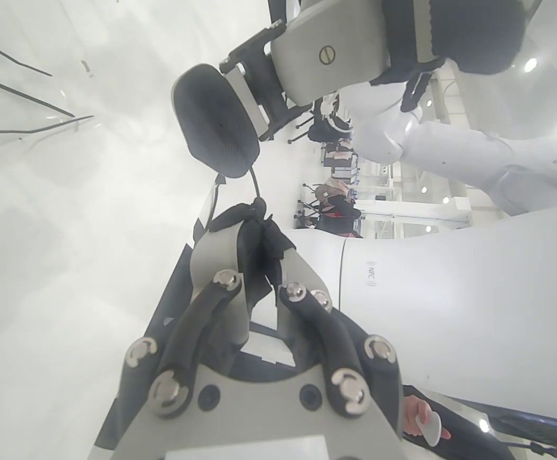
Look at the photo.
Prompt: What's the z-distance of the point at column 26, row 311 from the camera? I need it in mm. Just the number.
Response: 164

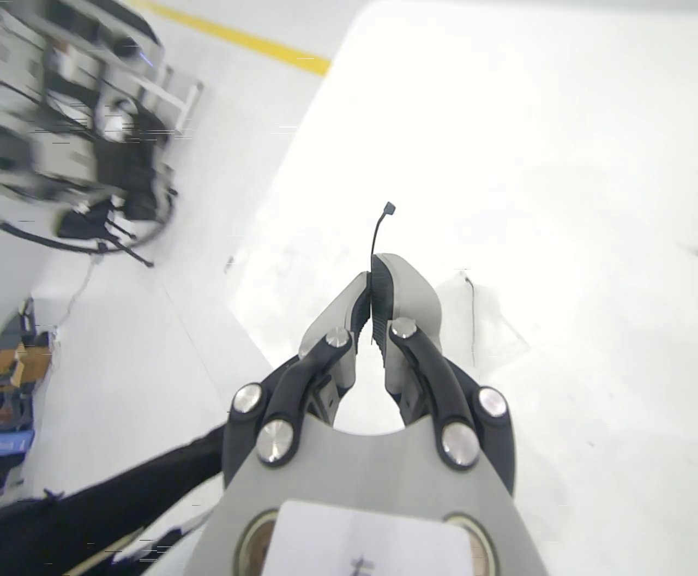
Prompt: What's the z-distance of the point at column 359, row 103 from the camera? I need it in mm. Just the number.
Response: 381

